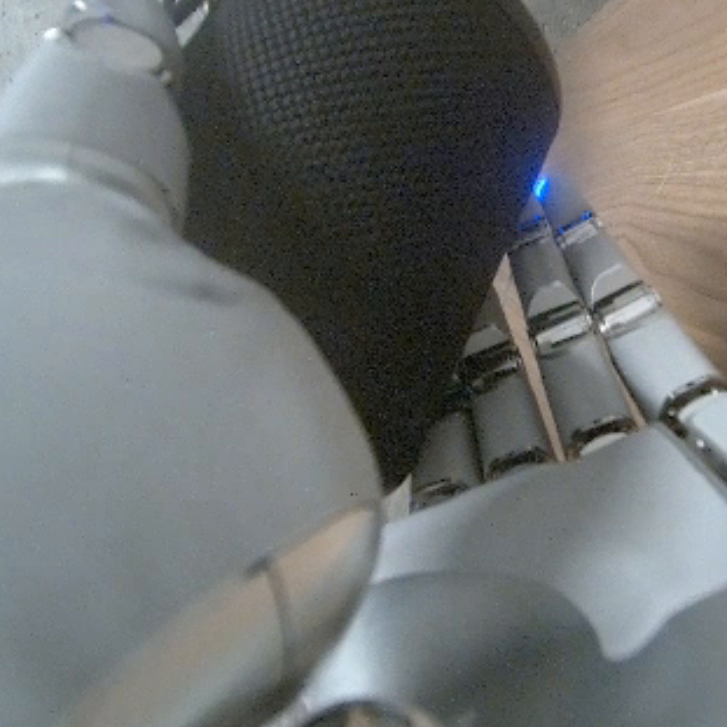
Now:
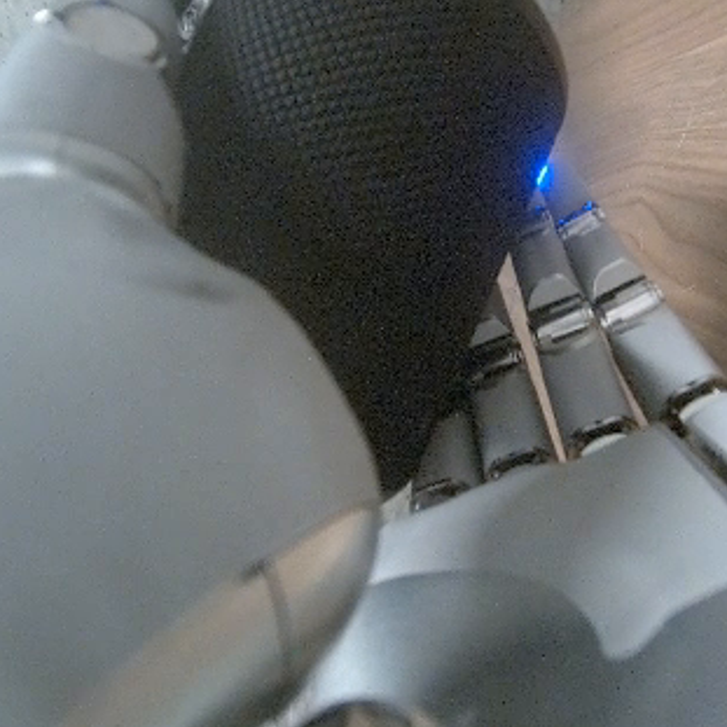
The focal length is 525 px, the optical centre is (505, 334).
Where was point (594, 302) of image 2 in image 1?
[593, 307]
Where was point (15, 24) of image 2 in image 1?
[23, 42]
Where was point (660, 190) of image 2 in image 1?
[642, 228]
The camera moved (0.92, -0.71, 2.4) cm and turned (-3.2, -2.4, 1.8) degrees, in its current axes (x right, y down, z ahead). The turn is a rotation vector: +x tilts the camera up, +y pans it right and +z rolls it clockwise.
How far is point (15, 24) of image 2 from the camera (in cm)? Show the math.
In image 1: (23, 42)
Lens distortion: small, but non-square pixels can throw off triangulation
Depth by eye ≈ 61.1 cm
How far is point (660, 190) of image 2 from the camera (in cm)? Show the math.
In image 1: (642, 228)
Lens distortion: small, but non-square pixels can throw off triangulation
Depth by eye ≈ 28.7 cm
